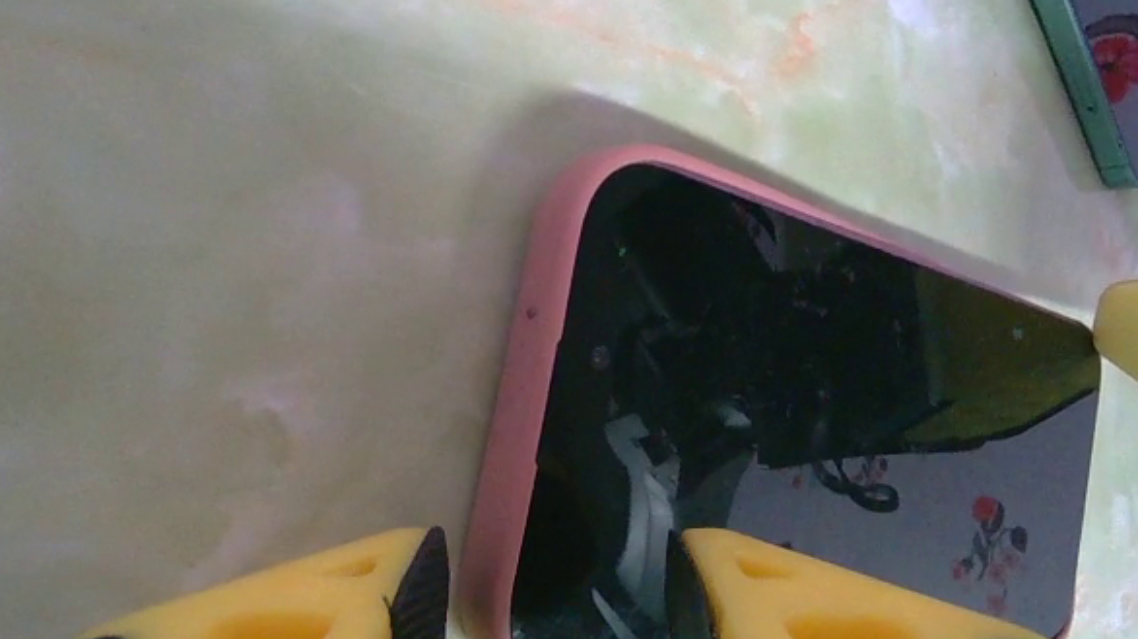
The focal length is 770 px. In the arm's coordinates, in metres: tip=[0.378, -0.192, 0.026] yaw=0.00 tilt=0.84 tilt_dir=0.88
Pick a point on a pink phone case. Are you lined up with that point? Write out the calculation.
Pink phone case: at (519, 397)
Going straight down, the gripper lands at: (542, 512)
Error right in the image: about -0.003 m
Error up in the image: about 0.015 m
Image right, in the arm's axes = (cos(yaw), sin(yaw)) = (cos(0.00), sin(0.00)) = (1.000, 0.000)
Image up, in the arm's axes = (-sin(yaw), cos(yaw)) = (0.000, 1.000)
Move = error right * image right + error up * image up = -0.003 * (1.000, 0.000) + 0.015 * (0.000, 1.000) = (-0.003, 0.015) m
New position = tip + move = (0.378, -0.192) + (-0.003, 0.015) = (0.375, -0.177) m
Length of the move = sqrt((-0.003)^2 + 0.015^2) = 0.015 m
Lined up (within 0.02 m)? 0.015 < 0.02, so yes
